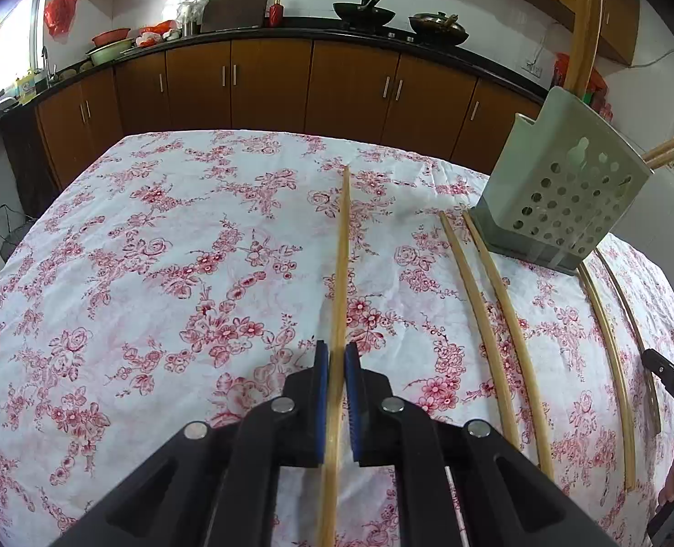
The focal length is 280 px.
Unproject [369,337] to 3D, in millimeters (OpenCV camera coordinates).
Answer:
(16, 32, 136)

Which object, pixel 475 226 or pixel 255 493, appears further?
pixel 475 226

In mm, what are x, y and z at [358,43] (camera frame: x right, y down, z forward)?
(94, -969, 880)

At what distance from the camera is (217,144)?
0.254 metres

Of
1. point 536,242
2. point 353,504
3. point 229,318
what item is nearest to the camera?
point 353,504

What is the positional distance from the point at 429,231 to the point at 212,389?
177 millimetres

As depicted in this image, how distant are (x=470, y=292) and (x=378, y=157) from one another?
0.175 m

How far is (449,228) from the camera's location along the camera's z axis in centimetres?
20.2

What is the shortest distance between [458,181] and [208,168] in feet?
0.815

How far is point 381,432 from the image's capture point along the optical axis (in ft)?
0.219

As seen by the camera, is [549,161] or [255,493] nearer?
[255,493]

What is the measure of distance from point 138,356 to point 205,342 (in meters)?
0.038

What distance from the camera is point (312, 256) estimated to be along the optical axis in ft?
0.545

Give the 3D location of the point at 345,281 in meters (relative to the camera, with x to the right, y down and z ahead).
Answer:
(0.005, 0.005, 0.156)

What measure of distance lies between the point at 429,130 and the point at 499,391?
1.325 m

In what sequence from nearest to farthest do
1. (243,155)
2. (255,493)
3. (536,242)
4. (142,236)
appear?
1. (255,493)
2. (142,236)
3. (536,242)
4. (243,155)

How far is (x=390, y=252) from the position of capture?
180mm

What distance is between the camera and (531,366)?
0.131 meters

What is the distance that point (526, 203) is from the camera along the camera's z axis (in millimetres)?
165

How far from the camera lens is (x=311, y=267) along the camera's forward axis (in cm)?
16.1

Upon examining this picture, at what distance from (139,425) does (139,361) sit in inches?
1.26

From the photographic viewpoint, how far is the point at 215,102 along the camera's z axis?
1.084 meters
